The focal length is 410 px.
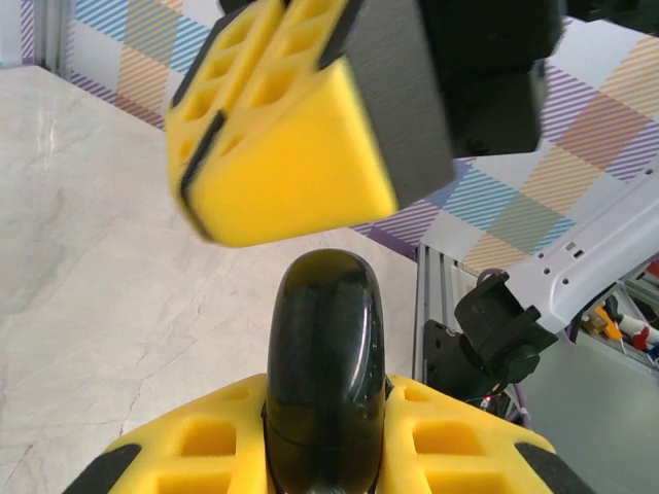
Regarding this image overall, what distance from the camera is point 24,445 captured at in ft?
0.872

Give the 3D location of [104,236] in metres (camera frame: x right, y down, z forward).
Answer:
(-0.238, -0.013, 0.436)

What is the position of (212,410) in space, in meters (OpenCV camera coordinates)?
(-0.019, 0.028, 0.069)

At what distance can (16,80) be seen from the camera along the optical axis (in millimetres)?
598

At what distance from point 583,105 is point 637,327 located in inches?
19.15

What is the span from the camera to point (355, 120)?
0.074 m

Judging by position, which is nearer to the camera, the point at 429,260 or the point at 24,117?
the point at 24,117

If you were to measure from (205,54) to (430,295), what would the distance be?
0.562m

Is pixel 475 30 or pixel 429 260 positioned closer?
pixel 475 30

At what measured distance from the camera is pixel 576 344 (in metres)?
0.692

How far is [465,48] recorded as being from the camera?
4.28 inches

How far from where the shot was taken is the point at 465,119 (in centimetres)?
12.0

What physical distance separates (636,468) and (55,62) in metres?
1.072

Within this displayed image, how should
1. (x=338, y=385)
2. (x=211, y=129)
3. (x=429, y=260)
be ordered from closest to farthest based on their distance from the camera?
(x=338, y=385)
(x=211, y=129)
(x=429, y=260)

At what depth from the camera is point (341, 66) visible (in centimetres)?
6.9

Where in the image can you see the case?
(326, 351)

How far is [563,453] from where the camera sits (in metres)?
0.472

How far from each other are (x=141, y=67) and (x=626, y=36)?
0.741m
